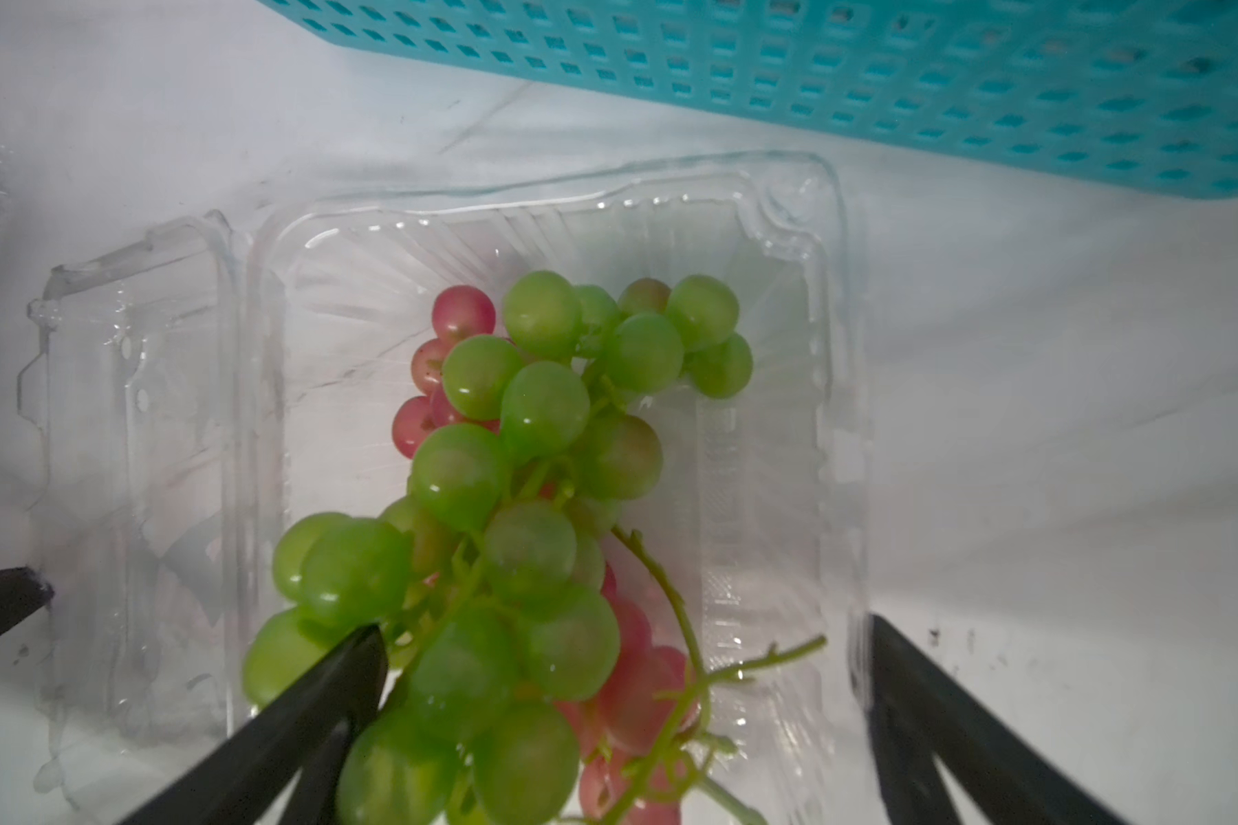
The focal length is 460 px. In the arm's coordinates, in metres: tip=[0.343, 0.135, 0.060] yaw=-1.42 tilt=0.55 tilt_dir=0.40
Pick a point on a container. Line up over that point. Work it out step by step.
Container: at (216, 385)
Going straight down, the gripper lands at: (638, 583)
Offset right in the picture ≈ -0.154 m
Offset up in the picture ≈ 0.059 m
Picture right, in the arm's axes = (cos(yaw), sin(yaw)) = (cos(-1.42), sin(-1.42)) = (0.150, -0.989)
Picture up, in the arm's axes = (-sin(yaw), cos(yaw)) = (0.989, 0.150)
Move = offset right × picture right + offset up × picture up = -0.154 × (0.150, -0.989) + 0.059 × (0.989, 0.150) = (0.035, 0.161) m
Goal = tip + move = (0.343, 0.135) + (0.035, 0.161) = (0.378, 0.296) m
Length of the move = √(0.035² + 0.161²) = 0.165 m
Lined up before the move (within 0.02 m)? 0.165 ≥ 0.02, so no
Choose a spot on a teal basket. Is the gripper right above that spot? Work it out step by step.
Teal basket: at (1133, 93)
Going straight down, the gripper lands at: (638, 583)
Offset right in the picture ≈ 0.097 m
Offset up in the picture ≈ 0.103 m
Picture right, in the arm's axes = (cos(yaw), sin(yaw)) = (cos(-1.42), sin(-1.42)) = (0.150, -0.989)
Picture up, in the arm's axes = (-sin(yaw), cos(yaw)) = (0.989, 0.150)
Move = offset right × picture right + offset up × picture up = 0.097 × (0.150, -0.989) + 0.103 × (0.989, 0.150) = (0.116, -0.080) m
Goal = tip + move = (0.343, 0.135) + (0.116, -0.080) = (0.459, 0.055) m
Length of the move = √(0.116² + (-0.080)²) = 0.141 m
Lined up (within 0.02 m)? 0.141 ≥ 0.02, so no
